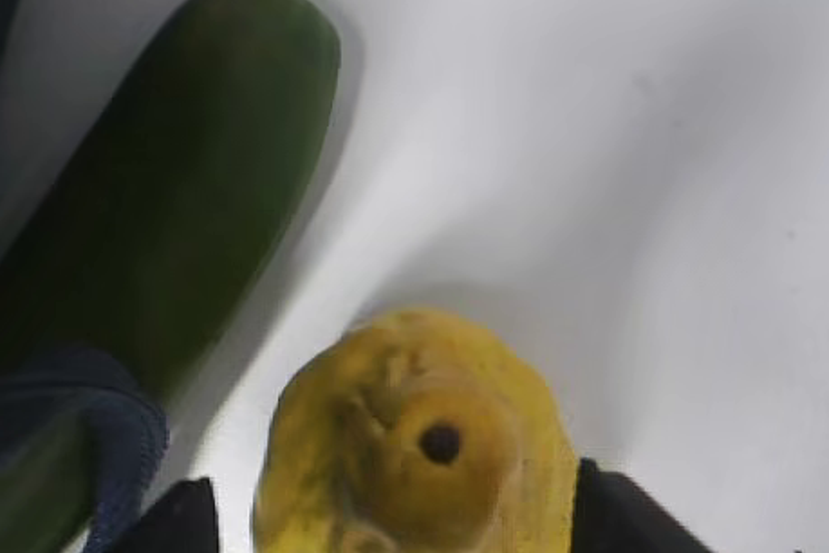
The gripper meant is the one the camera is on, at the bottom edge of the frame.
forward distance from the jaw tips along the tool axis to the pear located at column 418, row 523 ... 1.8 centimetres
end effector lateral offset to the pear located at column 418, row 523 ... right: 0.4 centimetres
